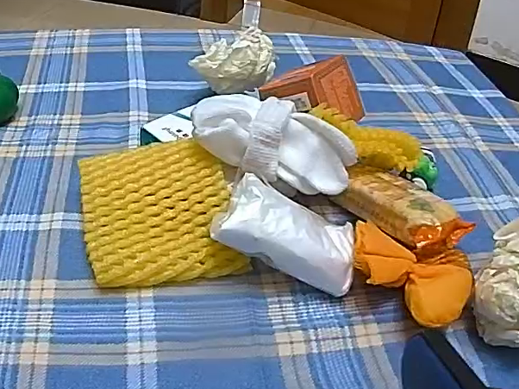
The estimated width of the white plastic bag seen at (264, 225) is 0.030 metres.
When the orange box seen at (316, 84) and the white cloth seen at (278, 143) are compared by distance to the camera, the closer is the white cloth.
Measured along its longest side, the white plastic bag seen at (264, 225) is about 0.065 metres.
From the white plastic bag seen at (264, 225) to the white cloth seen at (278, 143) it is 0.052 metres.
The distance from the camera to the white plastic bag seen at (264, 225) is 0.236 metres.
